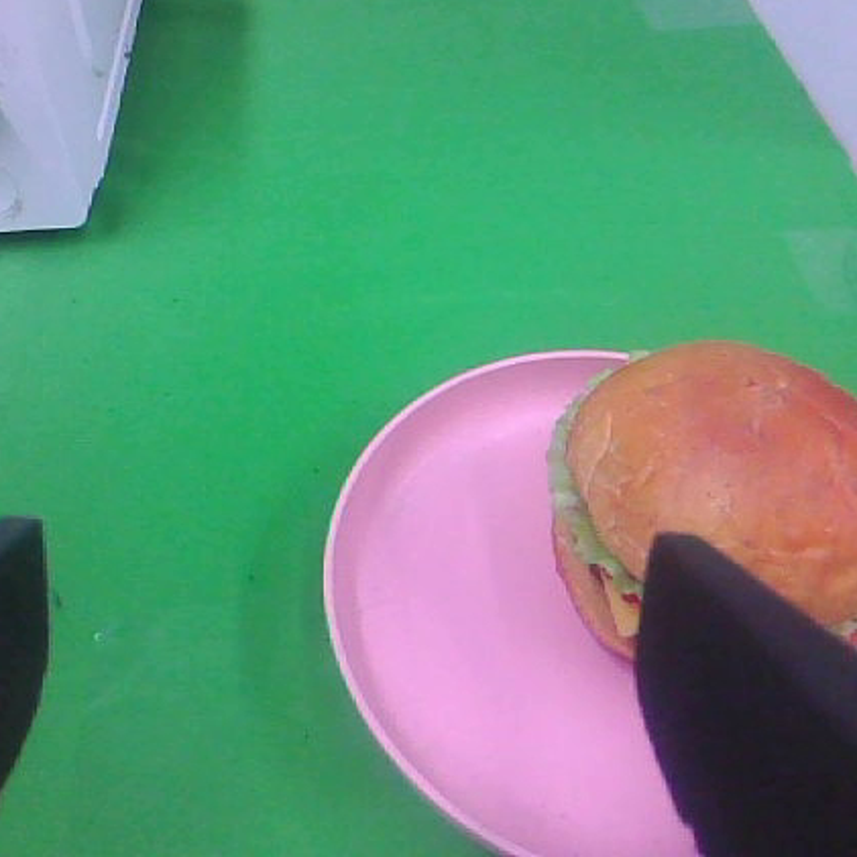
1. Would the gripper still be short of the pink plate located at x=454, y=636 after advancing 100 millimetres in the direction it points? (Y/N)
Y
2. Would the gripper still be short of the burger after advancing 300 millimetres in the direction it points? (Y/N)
N
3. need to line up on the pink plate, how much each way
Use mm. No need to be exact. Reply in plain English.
Needs 42 millimetres to the right and 170 millimetres down to point at the pink plate.
